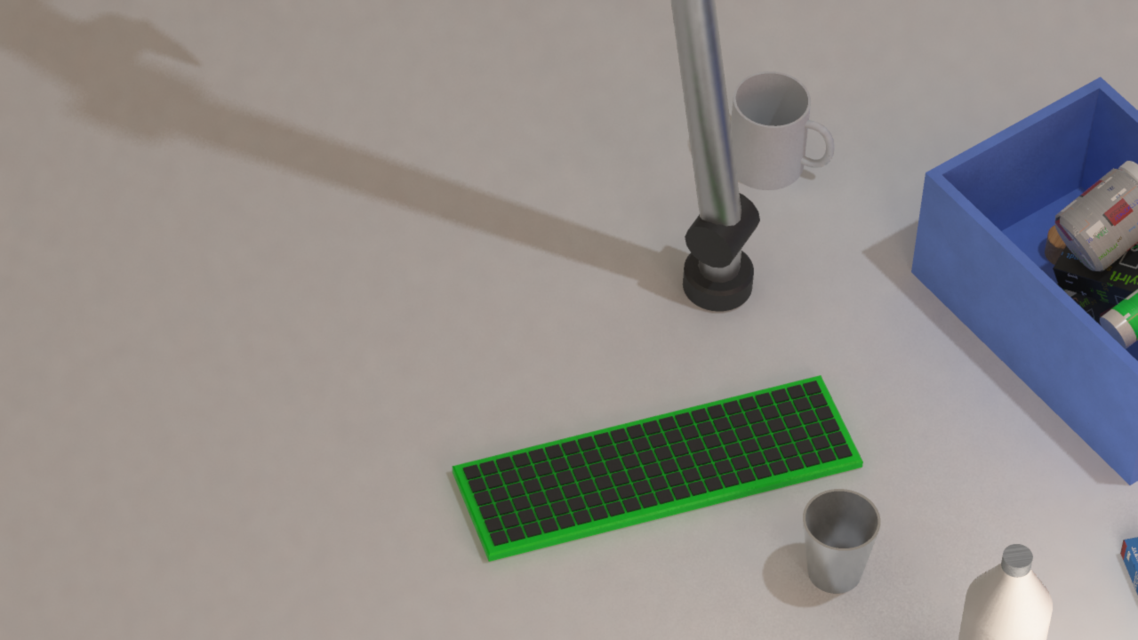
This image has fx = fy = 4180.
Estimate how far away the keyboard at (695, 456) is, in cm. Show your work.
Actual size ≈ 43.4 cm
Opposite edges: (470, 513), (843, 420)
Apparent size = √((843 - 470)² + (513 - 420)²) = 384 px
Distance = focal length × actual size / apparent size = 4180 × 43.4 / 384 = 472.4 cm
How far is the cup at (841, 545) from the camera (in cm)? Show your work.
Actual size ≈ 11.2 cm
Opposite edges: (841, 489), (841, 593)
Apparent size = 593 - 489 = 104 px
Distance = focal length × actual size / apparent size = 4180 × 11.2 / 104 = 450.2 cm
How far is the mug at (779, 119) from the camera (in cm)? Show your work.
Actual size ≈ 13.4 cm
Opposite edges: (774, 71), (788, 185)
Apparent size = √((788 - 774)² + (185 - 71)²) = 115 px
Distance = focal length × actual size / apparent size = 4180 × 13.4 / 115 = 487.1 cm
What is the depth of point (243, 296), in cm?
474.9
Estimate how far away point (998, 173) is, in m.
4.75
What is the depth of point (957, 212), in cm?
465.7
